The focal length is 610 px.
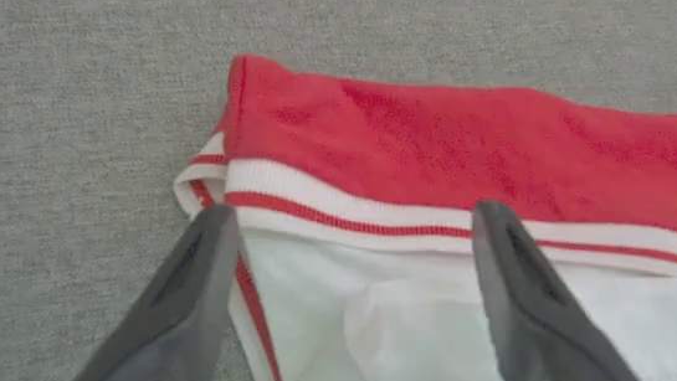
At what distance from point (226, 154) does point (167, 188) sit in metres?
0.019

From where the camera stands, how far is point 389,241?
143mm

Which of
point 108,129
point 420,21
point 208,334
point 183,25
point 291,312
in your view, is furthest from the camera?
point 420,21

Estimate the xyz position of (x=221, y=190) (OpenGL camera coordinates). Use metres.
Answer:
(-0.030, 0.000, -0.153)

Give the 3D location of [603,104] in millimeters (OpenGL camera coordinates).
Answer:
(87, 28, -199)

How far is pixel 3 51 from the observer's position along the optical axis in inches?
6.38

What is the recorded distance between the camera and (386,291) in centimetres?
13.4

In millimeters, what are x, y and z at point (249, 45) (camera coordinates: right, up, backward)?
(-27, 43, -180)

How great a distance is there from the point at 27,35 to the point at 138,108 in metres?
0.039

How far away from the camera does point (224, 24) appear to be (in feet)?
0.596

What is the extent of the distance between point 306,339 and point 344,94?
6.9 cm

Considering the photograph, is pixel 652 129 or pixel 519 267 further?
pixel 652 129

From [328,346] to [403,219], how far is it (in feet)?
0.119

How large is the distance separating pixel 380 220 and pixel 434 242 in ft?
0.045

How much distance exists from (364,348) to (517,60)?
11.9cm

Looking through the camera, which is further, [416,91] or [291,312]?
[416,91]

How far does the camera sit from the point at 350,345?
0.421 ft

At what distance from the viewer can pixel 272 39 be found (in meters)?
0.182

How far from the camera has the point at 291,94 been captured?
161mm

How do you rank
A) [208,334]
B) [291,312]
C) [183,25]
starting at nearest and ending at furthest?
[208,334], [291,312], [183,25]

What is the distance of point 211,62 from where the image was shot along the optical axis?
0.174 metres

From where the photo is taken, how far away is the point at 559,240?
157 millimetres
